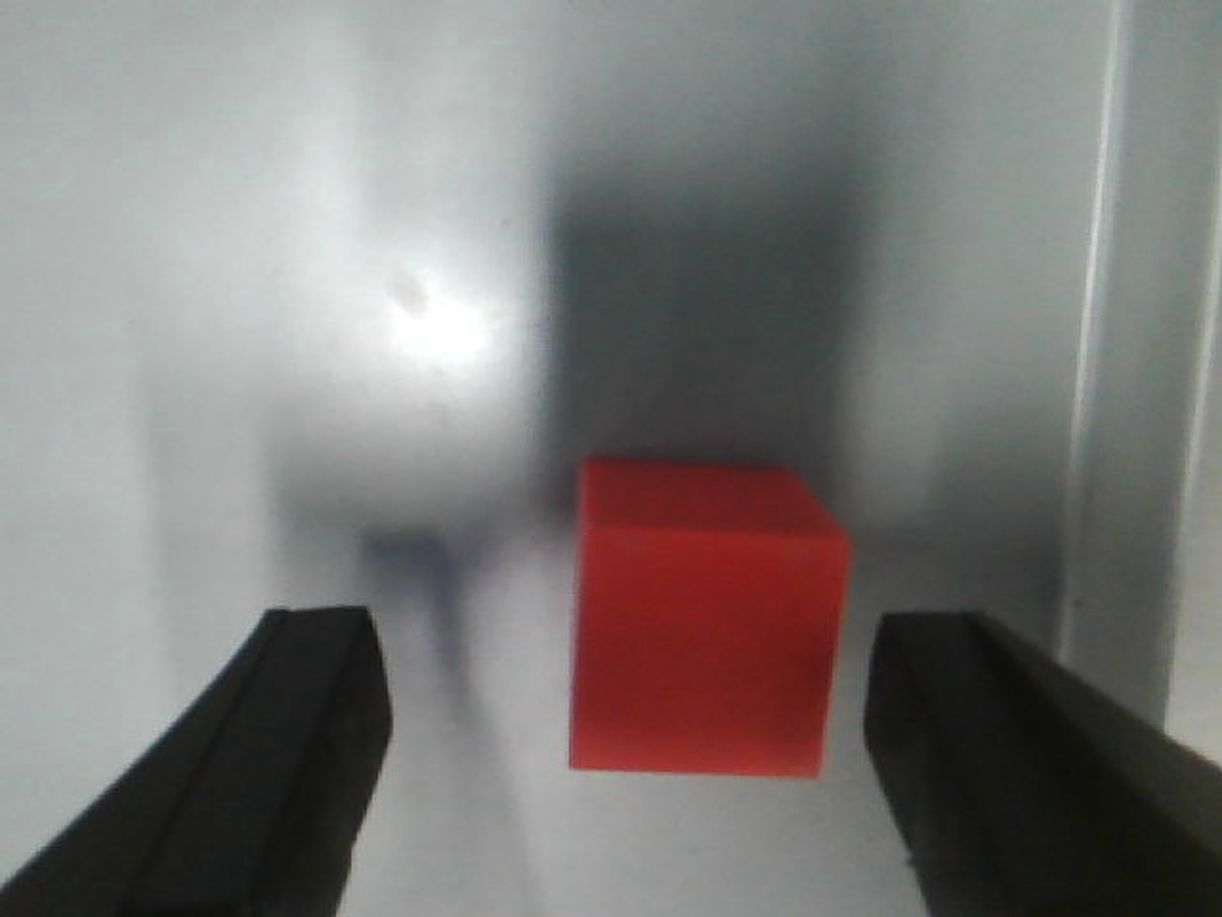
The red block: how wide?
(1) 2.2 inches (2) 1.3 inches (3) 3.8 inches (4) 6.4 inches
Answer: 2
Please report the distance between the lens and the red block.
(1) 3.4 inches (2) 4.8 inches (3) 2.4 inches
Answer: 2
